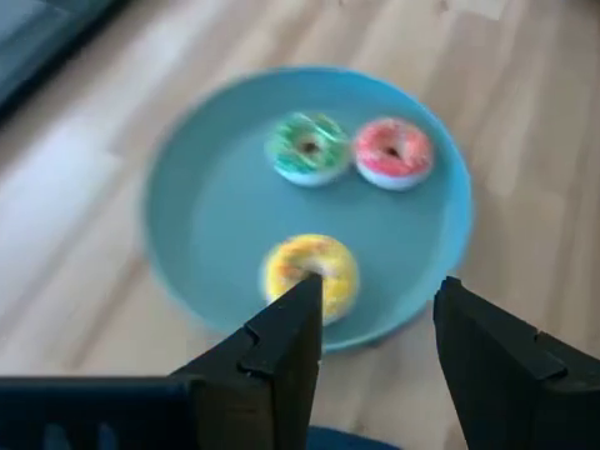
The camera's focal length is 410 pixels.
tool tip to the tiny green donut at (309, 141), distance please It measures 16.6 centimetres.
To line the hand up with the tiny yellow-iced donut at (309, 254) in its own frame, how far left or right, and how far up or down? Move 3.1 centimetres left and 3.1 centimetres down.
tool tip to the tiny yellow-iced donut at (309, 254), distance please It measures 11.0 centimetres.
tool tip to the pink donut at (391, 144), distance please It measures 16.2 centimetres.
